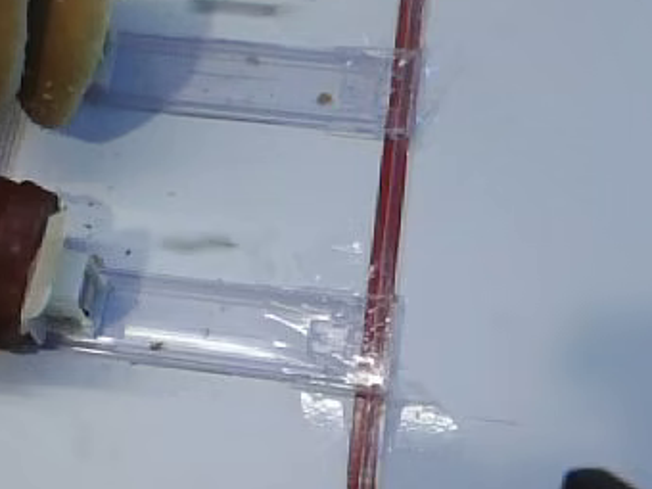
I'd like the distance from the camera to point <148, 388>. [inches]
I'd say 14.0 in.
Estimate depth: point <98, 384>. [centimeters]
I'd say 35.5 cm.
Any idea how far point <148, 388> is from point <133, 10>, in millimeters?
Around 171 mm, point to point.
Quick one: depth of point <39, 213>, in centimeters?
About 32.2 cm.
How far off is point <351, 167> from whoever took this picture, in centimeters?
That's 39.0 cm.
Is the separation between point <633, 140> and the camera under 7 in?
No
